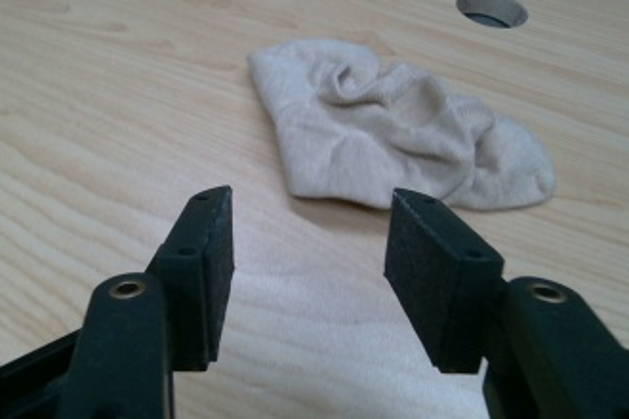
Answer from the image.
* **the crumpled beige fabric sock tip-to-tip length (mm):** 136
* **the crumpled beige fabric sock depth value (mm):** 181
